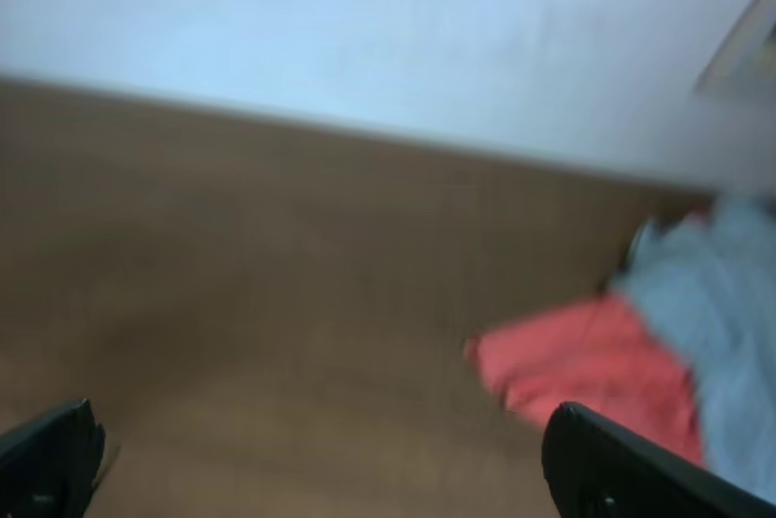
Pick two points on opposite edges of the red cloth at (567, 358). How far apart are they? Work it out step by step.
True size ≈ 18.9 cm
Opposite edges: (481, 338), (693, 388)
Apparent size = √((693 - 481)² + (388 - 338)²) = 218 px
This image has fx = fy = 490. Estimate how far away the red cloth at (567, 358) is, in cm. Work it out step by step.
Distance from the camera = focal length × true size / apparent size = 490 × 18.9 / 218 = 42.5 cm
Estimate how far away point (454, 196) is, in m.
0.603
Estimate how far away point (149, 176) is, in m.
0.594
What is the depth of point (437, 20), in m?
0.562
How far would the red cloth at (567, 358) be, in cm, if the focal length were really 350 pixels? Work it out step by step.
Distance from the camera = focal length × true size / apparent size = 350 × 18.9 / 218 = 30.3 cm
